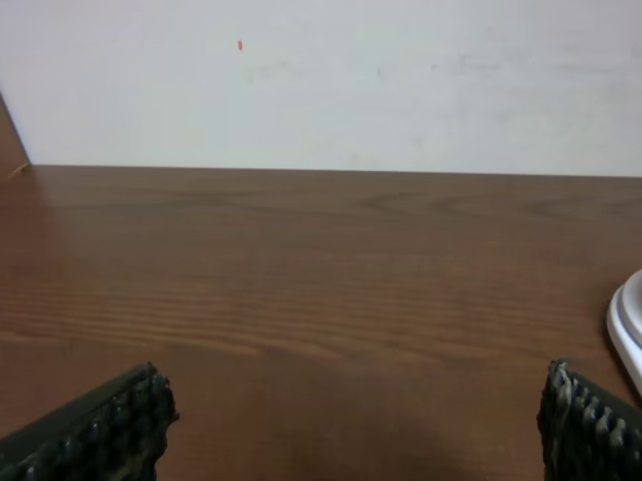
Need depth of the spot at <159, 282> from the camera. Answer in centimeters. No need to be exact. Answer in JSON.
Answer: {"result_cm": 41}
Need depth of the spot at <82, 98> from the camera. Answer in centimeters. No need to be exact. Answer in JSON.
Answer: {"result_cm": 62}
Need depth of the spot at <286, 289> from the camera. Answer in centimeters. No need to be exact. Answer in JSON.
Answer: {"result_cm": 39}
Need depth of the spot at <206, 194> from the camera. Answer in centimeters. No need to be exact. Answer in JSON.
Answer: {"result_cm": 57}
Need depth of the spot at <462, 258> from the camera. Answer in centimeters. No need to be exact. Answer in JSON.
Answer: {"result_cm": 42}
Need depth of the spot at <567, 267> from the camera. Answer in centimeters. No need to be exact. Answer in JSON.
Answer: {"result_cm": 39}
